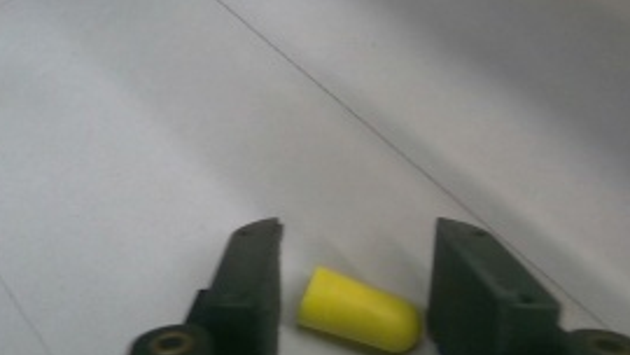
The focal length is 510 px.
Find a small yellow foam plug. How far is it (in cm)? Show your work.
Position in the image: (360, 309)
Edges: (303, 293), (421, 337)
Size in pixels = sqrt((421 - 303)^2 + (337 - 293)^2) = 126 px
Physical size: about 2.5 cm
Distance from the camera = focal length * physical size / size in pixels = 510 * 2.5 / 126 = 10.1 cm
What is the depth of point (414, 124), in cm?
13.3
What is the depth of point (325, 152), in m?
0.130
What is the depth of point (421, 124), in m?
0.133
